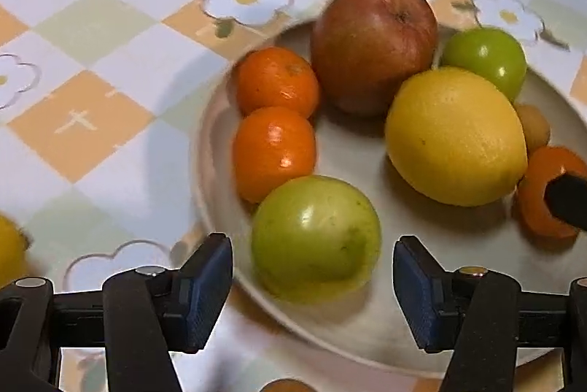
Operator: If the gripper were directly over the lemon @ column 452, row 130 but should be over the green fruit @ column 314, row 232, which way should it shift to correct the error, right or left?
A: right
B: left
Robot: B
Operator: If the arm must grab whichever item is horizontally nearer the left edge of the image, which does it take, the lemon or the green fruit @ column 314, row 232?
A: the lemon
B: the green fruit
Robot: B
